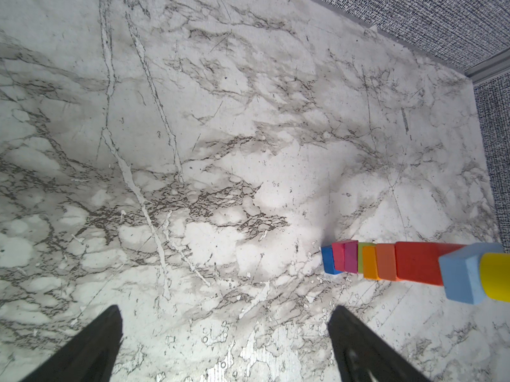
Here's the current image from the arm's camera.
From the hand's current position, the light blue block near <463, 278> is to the right.
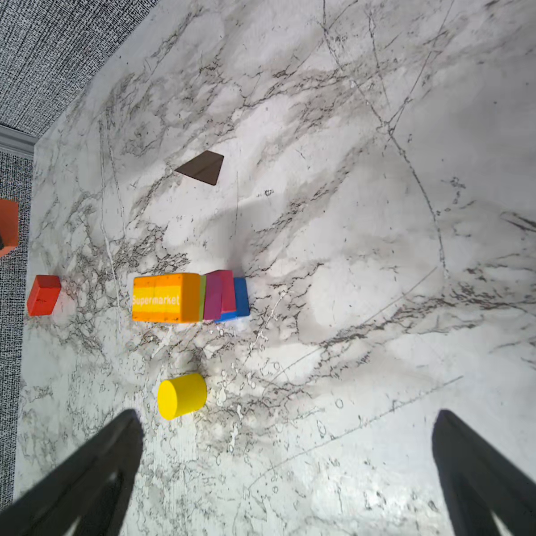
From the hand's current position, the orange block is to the left.
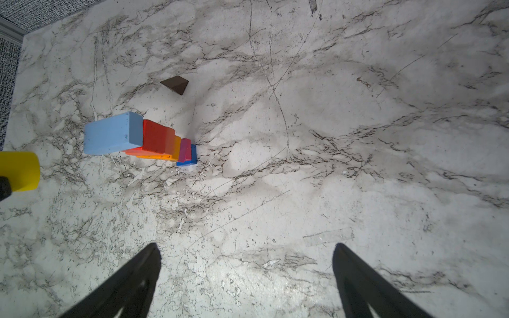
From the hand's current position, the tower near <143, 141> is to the left.
